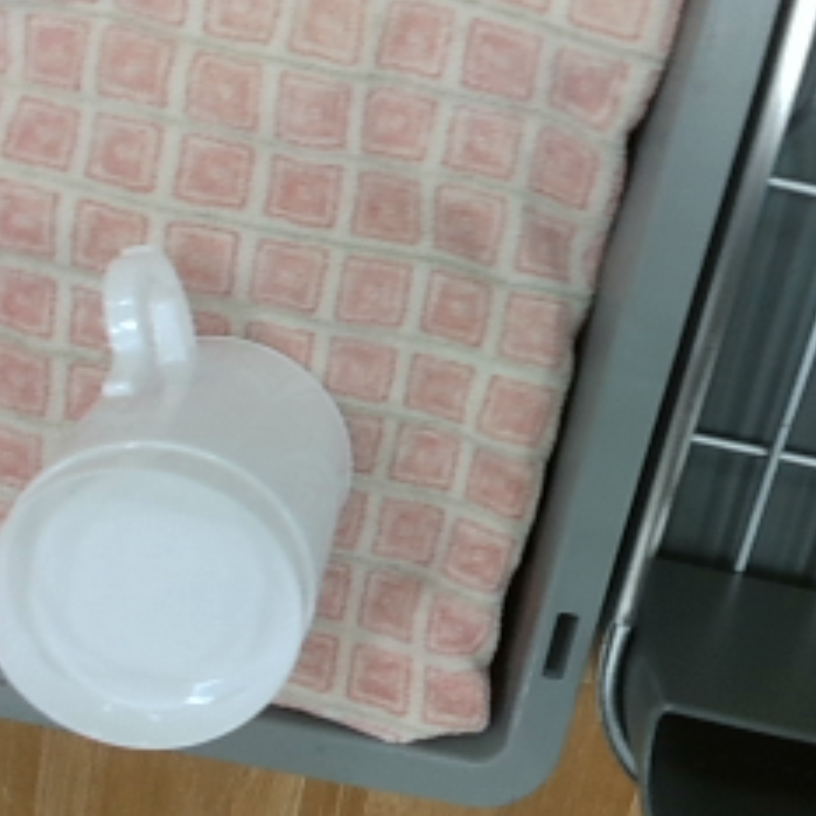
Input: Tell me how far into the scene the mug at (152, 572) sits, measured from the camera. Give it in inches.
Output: 8.7 inches
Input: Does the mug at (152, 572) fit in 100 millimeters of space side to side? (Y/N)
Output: Y
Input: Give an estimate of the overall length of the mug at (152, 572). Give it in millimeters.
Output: 102 millimeters
